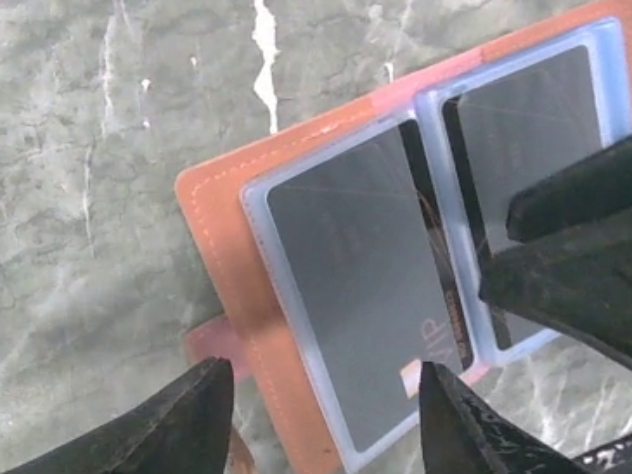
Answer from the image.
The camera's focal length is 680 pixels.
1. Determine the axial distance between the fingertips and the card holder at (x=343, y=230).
5.6 centimeters
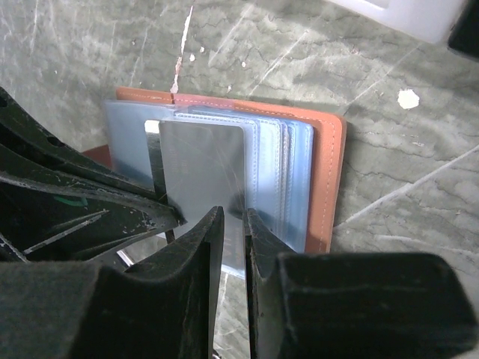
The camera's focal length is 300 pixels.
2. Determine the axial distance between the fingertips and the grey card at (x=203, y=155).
2.3 centimeters
